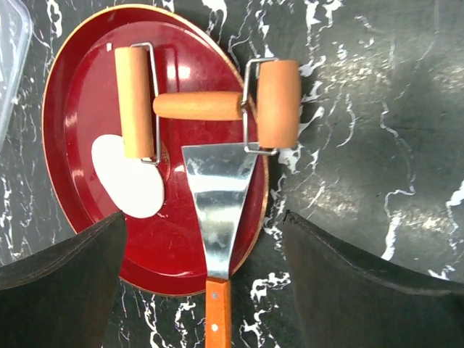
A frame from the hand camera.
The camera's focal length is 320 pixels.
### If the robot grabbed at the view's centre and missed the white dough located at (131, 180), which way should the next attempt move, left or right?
left

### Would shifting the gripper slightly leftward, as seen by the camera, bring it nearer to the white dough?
yes

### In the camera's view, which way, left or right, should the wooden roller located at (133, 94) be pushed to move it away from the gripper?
left

